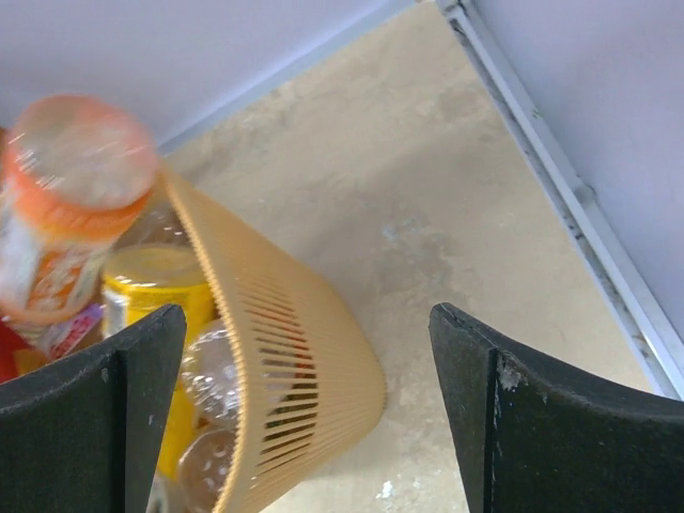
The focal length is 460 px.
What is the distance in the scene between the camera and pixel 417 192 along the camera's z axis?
0.506 meters

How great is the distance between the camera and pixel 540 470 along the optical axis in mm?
81

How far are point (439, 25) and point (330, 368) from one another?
437mm

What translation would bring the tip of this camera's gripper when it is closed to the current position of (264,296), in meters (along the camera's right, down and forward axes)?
(-0.032, 0.005, 0.109)

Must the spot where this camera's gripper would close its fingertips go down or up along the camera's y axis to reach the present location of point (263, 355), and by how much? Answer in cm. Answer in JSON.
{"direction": "down", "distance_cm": 3.0}

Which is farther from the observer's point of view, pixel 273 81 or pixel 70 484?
pixel 273 81

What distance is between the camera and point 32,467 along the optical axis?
6.5 cm

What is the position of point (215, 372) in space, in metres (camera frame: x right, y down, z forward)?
(-0.075, 0.068, 0.266)

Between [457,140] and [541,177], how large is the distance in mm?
93

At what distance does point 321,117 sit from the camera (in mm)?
572

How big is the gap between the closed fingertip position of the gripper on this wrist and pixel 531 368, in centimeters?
7.5

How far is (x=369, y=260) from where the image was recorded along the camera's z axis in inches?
19.94

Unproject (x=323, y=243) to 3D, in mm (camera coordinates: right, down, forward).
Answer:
(-23, -15, 530)

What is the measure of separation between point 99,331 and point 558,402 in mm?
337

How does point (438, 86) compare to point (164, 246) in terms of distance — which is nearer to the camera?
point (164, 246)

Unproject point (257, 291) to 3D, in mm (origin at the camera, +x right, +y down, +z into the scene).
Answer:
(-47, 19, 251)

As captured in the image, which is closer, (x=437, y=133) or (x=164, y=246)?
(x=164, y=246)

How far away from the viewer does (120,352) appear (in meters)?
0.097

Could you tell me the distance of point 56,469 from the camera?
71mm

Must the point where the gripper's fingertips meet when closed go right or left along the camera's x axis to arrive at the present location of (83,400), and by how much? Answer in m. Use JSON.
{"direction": "left", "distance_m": 0.036}

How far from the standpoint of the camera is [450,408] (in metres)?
0.131

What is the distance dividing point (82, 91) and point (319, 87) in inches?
11.32

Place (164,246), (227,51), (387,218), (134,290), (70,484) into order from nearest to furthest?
(70,484) → (134,290) → (164,246) → (387,218) → (227,51)

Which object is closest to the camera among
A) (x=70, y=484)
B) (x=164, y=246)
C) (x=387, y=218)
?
(x=70, y=484)

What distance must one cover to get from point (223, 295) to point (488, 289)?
0.315 metres

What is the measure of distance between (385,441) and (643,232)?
0.992 feet

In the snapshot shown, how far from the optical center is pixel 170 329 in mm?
130
